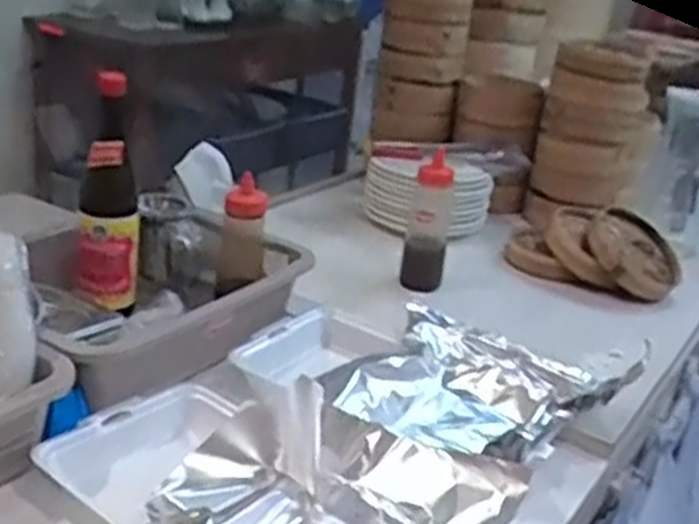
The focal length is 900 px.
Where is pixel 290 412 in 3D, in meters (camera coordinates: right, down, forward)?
(-0.050, 0.126, 0.754)

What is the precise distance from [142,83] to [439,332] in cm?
113.5

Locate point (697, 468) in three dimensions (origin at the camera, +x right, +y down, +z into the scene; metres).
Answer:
(0.448, 0.266, 1.177)

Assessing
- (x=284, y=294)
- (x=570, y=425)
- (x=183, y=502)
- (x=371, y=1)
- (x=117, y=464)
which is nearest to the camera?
(x=183, y=502)

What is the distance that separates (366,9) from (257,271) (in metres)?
2.00

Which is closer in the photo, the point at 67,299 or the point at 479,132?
the point at 67,299

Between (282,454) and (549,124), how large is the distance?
0.89 m

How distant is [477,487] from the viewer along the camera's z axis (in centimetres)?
75.2

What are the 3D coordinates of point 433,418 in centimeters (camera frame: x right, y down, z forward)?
(8.8, 16.4, 95.0)

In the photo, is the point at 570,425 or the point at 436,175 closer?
the point at 570,425

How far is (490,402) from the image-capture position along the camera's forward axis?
974 millimetres

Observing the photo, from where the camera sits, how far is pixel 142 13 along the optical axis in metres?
2.49

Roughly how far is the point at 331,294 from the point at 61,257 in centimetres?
42.8

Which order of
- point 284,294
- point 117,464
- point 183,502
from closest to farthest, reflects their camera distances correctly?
point 183,502, point 117,464, point 284,294

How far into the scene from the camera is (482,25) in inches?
62.90

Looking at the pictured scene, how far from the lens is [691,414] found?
3.809 ft

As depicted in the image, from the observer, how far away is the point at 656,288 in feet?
4.17

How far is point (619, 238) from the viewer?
4.174 feet

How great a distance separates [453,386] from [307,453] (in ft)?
0.88

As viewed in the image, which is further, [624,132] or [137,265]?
[624,132]

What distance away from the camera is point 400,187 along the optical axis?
1343 mm

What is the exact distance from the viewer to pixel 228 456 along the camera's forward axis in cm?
77.9
